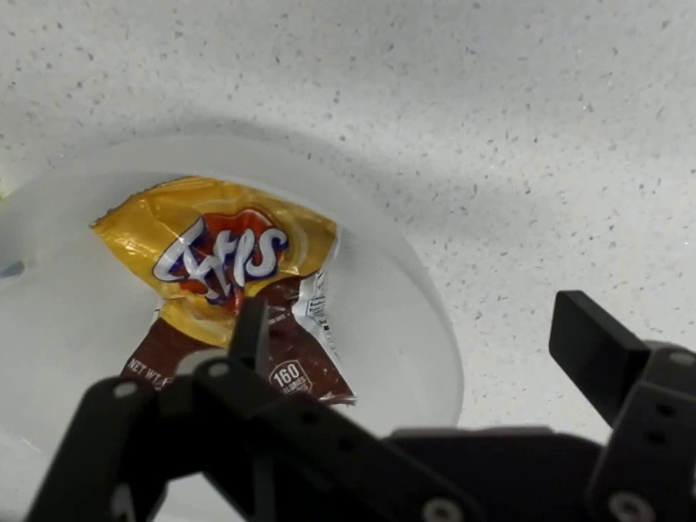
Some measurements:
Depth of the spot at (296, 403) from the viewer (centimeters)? ~9.4 cm
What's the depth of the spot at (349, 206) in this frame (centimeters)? ~17.7 cm
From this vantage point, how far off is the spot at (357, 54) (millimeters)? ~212 mm
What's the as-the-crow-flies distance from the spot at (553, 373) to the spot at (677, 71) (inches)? ~6.8 in
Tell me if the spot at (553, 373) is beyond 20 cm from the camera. yes
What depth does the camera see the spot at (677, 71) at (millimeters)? ~213 mm
